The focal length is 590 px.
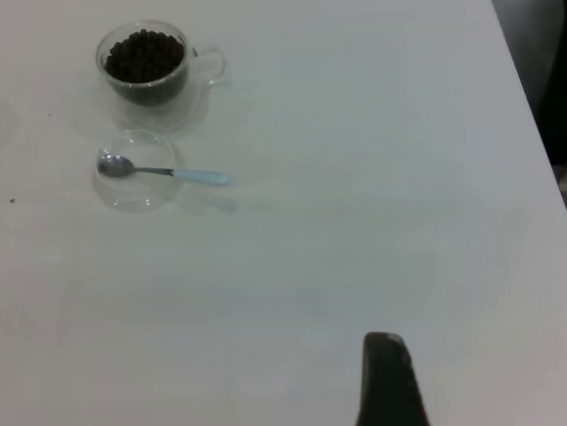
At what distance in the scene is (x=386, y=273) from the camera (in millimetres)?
511

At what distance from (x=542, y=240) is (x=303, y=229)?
207 mm

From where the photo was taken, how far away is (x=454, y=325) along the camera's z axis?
1.596ft

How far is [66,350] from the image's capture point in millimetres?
479

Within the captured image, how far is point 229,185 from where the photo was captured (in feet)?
1.840

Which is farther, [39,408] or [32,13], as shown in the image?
[32,13]

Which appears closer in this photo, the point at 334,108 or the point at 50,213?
the point at 50,213

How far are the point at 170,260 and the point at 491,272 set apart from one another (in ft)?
0.900

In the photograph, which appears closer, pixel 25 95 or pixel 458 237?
pixel 458 237

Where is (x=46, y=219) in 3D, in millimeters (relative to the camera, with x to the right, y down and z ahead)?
(-216, 6, 543)

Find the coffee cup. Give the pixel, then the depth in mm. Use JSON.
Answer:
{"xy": [147, 69], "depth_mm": 561}

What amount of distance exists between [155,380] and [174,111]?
0.275m

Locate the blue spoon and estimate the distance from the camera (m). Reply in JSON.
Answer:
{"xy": [166, 171], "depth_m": 0.568}

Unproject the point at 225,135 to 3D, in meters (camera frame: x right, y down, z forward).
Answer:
(-0.057, -0.077, 0.591)

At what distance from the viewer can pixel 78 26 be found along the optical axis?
2.214ft

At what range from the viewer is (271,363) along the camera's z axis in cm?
47.2

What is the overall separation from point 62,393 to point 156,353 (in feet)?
0.249

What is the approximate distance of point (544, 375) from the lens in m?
0.465

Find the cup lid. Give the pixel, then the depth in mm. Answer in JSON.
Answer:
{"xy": [137, 171], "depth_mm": 570}

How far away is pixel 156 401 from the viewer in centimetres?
45.8
